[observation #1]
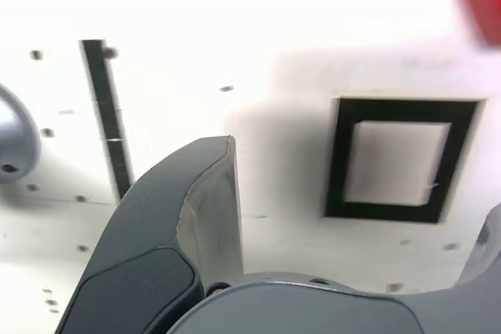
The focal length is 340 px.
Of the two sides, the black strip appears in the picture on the right.
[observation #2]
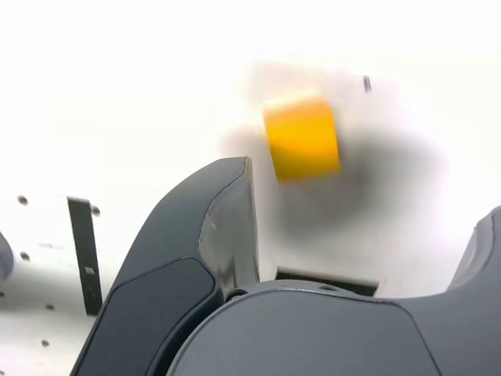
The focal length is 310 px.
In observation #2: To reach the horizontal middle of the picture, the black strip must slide right.
